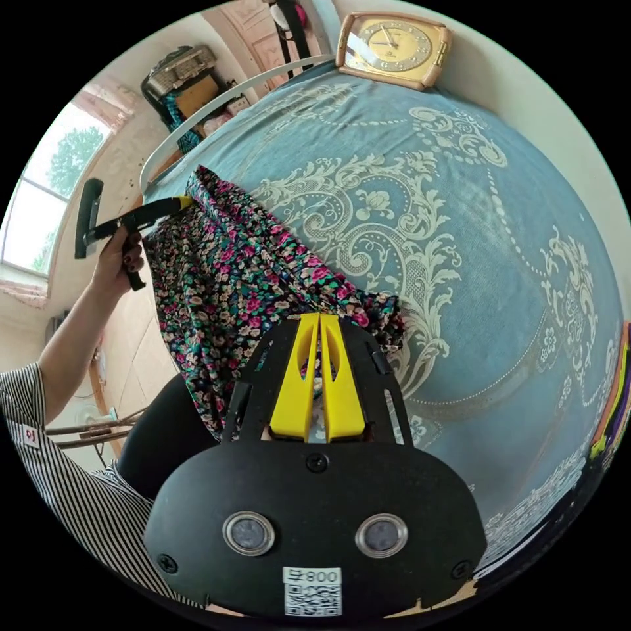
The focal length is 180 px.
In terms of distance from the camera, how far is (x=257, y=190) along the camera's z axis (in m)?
0.281

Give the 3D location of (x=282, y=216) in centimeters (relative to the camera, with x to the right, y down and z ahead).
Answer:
(-5.7, -16.8, 26.2)

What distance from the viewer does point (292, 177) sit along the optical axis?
268mm

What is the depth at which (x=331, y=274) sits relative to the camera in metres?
0.208

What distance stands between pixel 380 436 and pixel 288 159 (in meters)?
0.430

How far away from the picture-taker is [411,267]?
21.4cm

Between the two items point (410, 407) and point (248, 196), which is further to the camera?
point (248, 196)

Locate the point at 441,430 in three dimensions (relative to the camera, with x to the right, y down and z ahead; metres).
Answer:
(0.160, 0.140, 0.183)

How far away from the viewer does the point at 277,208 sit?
266 millimetres

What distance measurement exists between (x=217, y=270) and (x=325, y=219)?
173 mm

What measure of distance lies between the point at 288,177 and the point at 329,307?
26.0cm

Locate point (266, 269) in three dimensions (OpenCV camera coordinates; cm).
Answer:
(-6.6, -6.8, 22.7)

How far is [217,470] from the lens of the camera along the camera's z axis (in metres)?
0.039

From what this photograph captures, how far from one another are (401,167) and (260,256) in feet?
0.910

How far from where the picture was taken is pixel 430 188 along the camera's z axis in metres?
0.213

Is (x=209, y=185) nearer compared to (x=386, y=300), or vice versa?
(x=386, y=300)

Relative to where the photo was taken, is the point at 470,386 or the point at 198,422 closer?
the point at 470,386

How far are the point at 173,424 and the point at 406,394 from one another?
0.358m

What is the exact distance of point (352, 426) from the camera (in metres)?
0.060

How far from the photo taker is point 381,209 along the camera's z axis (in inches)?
9.02

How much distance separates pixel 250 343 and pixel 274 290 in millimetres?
73
